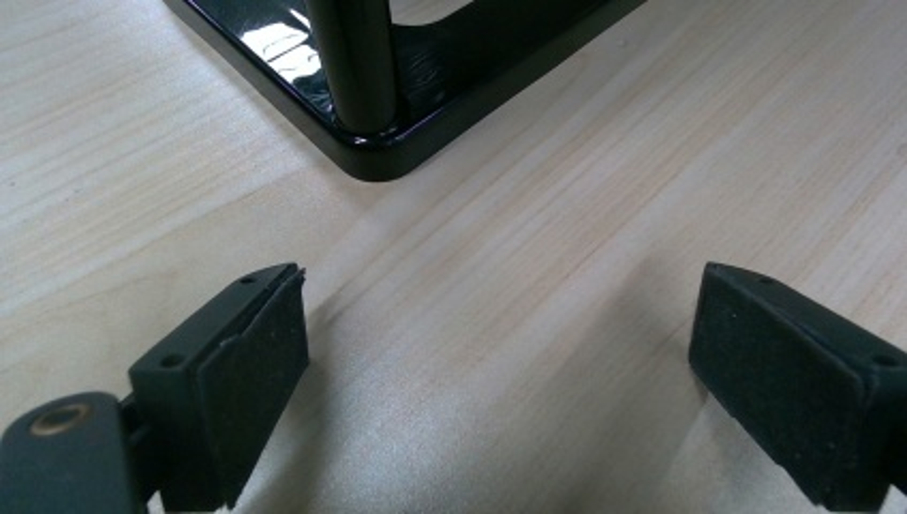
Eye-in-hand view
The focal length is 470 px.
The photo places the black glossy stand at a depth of 108 millimeters.
